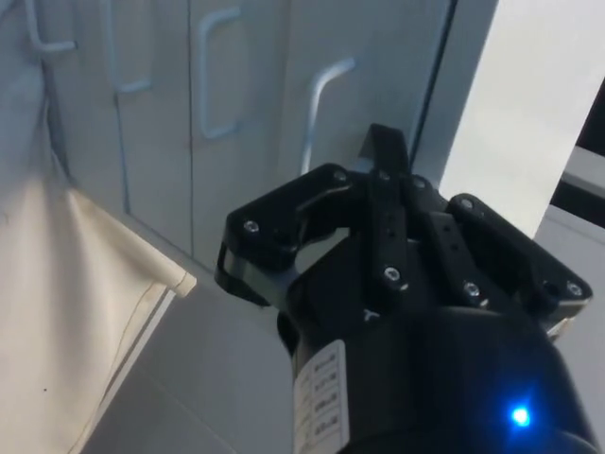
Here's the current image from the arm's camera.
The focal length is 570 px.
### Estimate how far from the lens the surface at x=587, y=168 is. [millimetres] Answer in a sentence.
That's 1132 mm.

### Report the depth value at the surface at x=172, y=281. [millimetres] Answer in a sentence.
It's 656 mm away.

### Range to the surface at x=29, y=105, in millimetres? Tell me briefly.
454 mm from the camera.

